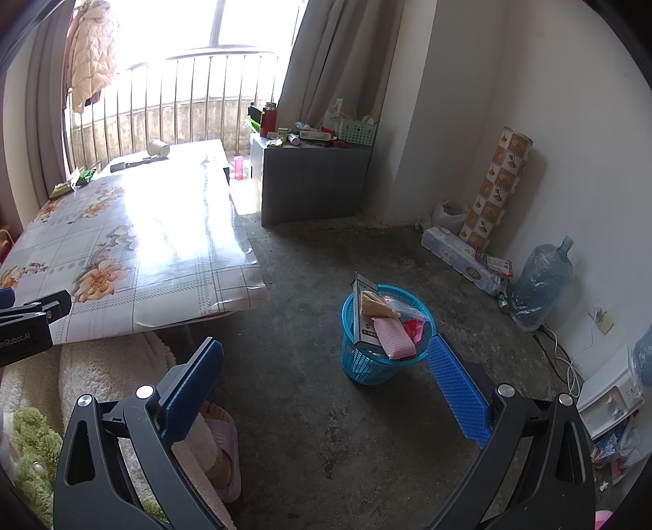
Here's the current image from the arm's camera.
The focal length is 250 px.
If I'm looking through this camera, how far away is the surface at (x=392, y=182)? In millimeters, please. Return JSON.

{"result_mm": 1243}

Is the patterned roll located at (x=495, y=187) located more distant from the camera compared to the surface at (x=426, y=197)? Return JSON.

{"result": false}

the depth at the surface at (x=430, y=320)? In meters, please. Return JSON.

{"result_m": 0.615}

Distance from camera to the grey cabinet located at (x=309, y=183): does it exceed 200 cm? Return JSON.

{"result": false}

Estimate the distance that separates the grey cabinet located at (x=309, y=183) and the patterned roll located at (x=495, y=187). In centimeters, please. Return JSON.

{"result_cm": 95.5}

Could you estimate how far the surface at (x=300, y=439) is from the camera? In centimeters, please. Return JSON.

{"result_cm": 53.2}

